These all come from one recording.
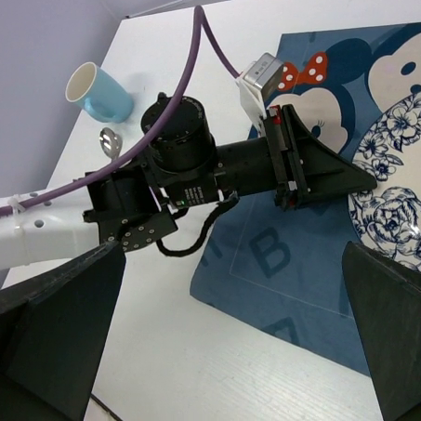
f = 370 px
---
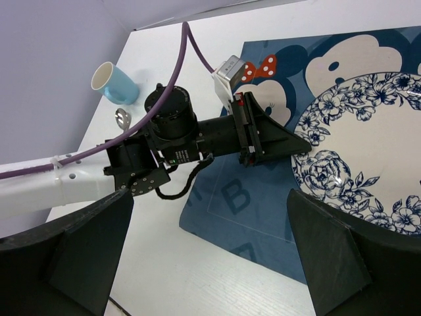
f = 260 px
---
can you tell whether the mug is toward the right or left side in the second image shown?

left

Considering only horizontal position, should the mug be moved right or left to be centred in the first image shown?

right

